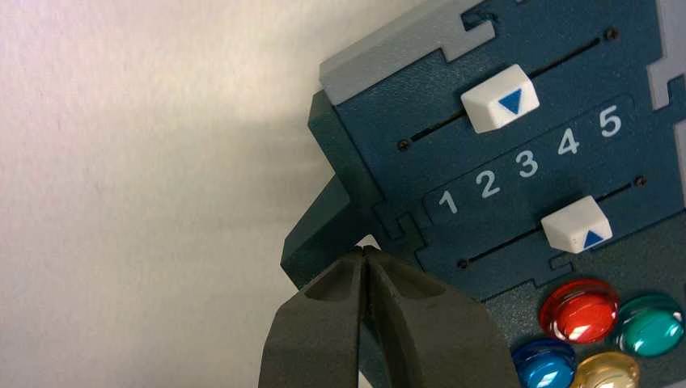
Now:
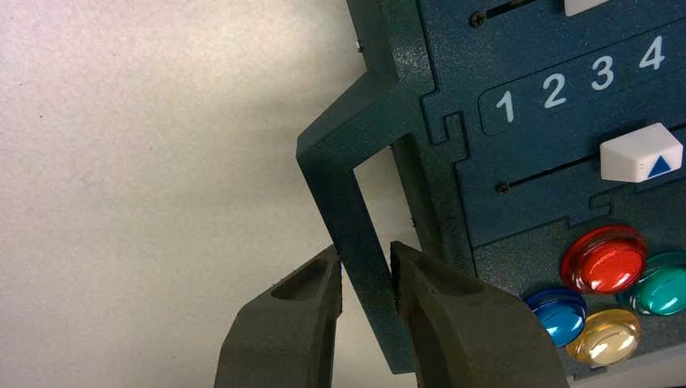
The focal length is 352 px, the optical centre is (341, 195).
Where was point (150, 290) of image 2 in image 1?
[152, 297]
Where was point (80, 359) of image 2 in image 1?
[86, 360]
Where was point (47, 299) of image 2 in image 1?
[58, 300]
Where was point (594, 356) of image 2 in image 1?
out of view
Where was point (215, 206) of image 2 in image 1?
[214, 219]
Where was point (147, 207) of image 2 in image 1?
[152, 217]
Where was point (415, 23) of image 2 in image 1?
moved
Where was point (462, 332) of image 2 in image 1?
on the gripper
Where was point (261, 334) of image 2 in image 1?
on the gripper
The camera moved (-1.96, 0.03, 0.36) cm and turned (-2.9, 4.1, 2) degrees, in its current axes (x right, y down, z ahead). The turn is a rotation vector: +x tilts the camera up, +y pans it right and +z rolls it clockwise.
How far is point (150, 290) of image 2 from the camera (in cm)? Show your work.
Match in image 1: (152, 297)
Lens distortion: small
With the camera's turn undone = (152, 297) rotated by (2.9, -4.1, -2) degrees = (125, 289)
Parallax in x = 125 - 150 = -25 px
Pixels from centre = 125 - 341 = -216 px
Depth = (focal length · move right - pixels from centre · move ahead) / parallax = (352 · (-1.96) - (-216) · 0.36) / (-25) = (-689.92 - (-77.76)) / (-25) = -612.16 / (-25) = 24.5 cm
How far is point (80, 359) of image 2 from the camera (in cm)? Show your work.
Match in image 1: (86, 360)
Lens distortion: small
With the camera's turn undone = (86, 360) rotated by (2.9, -4.1, -2) degrees = (58, 357)
Parallax in x = 58 - 80 = -22 px
Pixels from centre = 58 - 341 = -283 px
Depth = (focal length · move right - pixels from centre · move ahead) / parallax = (352 · (-1.96) - (-283) · 0.36) / (-22) = (-689.92 - (-101.88)) / (-22) = -588.04 / (-22) = 26.7 cm
